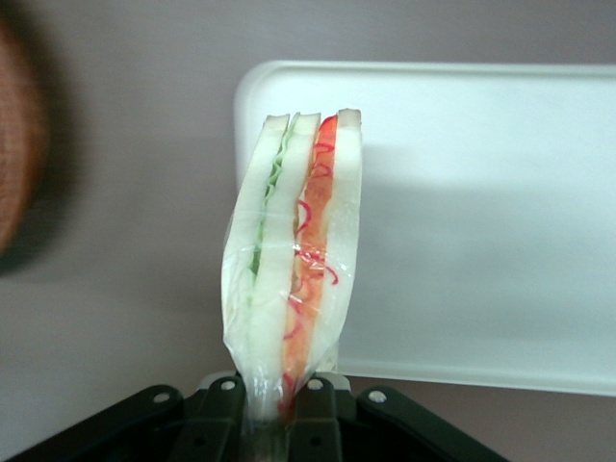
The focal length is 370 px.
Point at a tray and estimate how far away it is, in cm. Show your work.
Pixel: (481, 221)
Edge pixels: (423, 380), (427, 64)
Span in pixels = sqrt((427 - 423)^2 + (380 - 64)^2) = 316 px
True span: about 27.4 cm
Depth = focal length * true span / span in pixels = 370 * 27.4 / 316 = 32.1 cm
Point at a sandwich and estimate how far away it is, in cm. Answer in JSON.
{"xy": [294, 250], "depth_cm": 12.9}
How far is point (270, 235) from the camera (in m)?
0.13
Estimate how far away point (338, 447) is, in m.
0.08
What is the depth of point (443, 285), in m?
0.32
